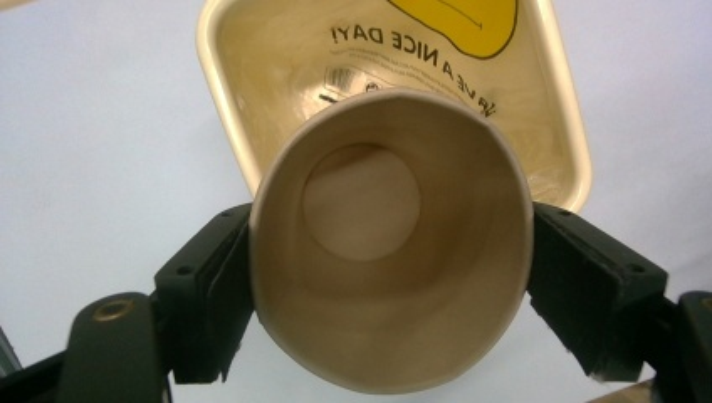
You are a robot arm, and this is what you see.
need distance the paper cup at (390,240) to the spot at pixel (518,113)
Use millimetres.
105mm
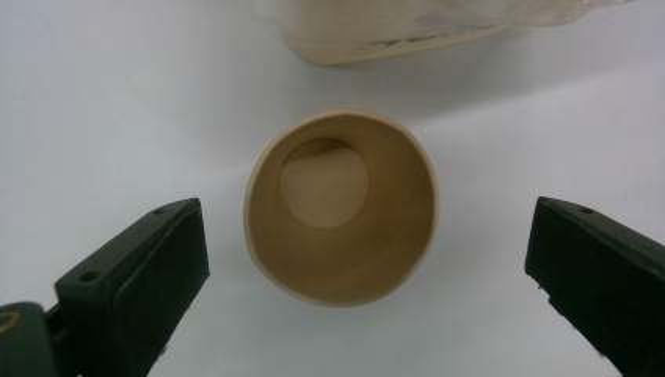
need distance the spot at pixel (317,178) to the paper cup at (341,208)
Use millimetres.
23mm
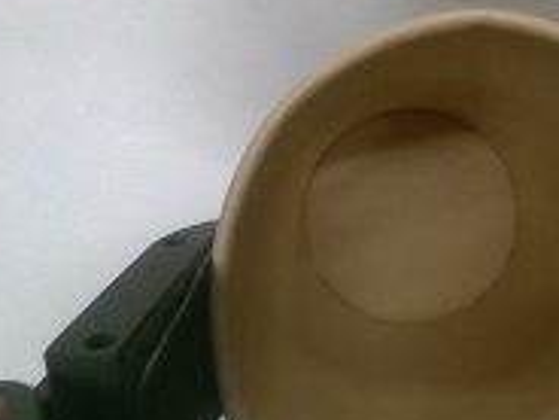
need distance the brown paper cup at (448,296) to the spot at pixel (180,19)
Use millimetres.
129mm
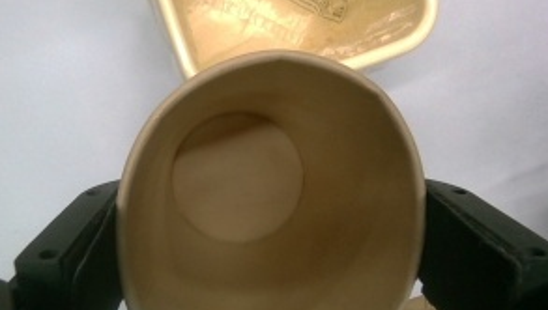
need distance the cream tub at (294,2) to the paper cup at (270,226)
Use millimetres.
256mm
